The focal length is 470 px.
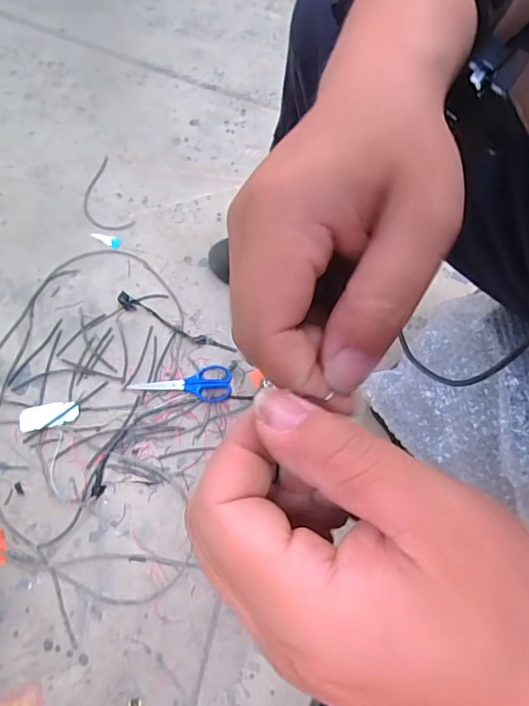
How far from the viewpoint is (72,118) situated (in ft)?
3.174

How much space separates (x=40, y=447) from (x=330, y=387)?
0.702 metres

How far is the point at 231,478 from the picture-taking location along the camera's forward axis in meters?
0.131

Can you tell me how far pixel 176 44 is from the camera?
0.990m

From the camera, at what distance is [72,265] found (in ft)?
2.748

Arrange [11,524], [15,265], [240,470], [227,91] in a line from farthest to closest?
1. [227,91]
2. [15,265]
3. [11,524]
4. [240,470]

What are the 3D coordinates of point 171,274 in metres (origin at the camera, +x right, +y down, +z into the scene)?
(-0.163, -0.138, 0.822)

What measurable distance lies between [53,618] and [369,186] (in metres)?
0.746

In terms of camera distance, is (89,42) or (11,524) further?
(89,42)

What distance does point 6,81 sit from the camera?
38.02 inches

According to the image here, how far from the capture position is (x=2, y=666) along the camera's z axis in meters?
0.642

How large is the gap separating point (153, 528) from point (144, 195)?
1.910 ft

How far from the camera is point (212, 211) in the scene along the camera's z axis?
2.757ft

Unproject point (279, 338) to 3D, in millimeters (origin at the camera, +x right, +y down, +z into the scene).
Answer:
(5, -5, 144)

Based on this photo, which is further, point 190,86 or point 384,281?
point 190,86

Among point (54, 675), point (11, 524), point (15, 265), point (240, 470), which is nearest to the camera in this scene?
point (240, 470)

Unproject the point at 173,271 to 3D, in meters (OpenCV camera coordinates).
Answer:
(-0.161, -0.143, 0.824)

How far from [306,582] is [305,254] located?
8.7 cm

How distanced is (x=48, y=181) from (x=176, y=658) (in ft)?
2.765

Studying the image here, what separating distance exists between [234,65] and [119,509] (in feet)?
2.937

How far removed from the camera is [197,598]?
663mm

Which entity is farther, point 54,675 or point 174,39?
point 174,39

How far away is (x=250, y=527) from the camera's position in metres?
0.121
